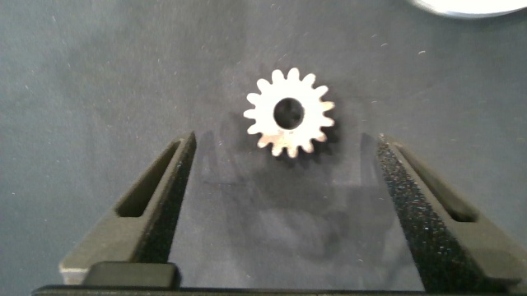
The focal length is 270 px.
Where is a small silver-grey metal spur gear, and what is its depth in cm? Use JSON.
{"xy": [290, 90], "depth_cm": 12.9}
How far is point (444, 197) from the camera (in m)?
0.09
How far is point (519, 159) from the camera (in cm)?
15.0
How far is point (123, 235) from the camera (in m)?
0.07
